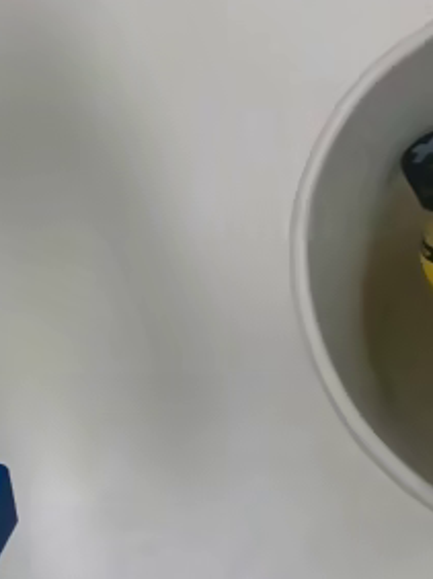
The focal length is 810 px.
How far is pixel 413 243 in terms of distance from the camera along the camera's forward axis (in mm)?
428

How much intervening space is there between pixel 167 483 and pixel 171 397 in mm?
52

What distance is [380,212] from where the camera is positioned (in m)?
0.371

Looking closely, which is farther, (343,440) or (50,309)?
(50,309)

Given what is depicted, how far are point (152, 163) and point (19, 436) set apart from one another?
0.654ft

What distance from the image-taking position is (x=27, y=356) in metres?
0.544

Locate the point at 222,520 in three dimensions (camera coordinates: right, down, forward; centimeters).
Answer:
(0.5, 13.6, 48.8)

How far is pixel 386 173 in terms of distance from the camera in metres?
0.347

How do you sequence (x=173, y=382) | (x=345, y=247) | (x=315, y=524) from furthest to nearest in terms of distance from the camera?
(x=173, y=382) > (x=315, y=524) > (x=345, y=247)

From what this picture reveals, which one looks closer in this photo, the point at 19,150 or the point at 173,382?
the point at 173,382

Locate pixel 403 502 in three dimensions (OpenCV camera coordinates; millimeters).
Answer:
(109, 124, 468)

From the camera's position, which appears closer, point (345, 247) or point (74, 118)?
point (345, 247)

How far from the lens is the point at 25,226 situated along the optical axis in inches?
22.55

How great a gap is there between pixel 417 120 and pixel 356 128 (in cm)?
4.8

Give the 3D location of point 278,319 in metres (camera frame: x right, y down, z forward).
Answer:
(0.040, 0.019, 0.517)

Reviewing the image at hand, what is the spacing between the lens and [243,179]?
1.805ft

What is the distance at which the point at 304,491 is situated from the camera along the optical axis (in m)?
0.483

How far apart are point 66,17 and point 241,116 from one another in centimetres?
16.5

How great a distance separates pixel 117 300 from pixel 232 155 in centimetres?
12.6

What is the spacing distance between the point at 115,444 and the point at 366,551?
165mm

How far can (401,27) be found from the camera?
0.558 meters

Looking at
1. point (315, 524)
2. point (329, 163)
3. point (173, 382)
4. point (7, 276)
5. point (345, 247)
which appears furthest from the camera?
point (7, 276)

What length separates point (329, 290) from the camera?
31.8 cm
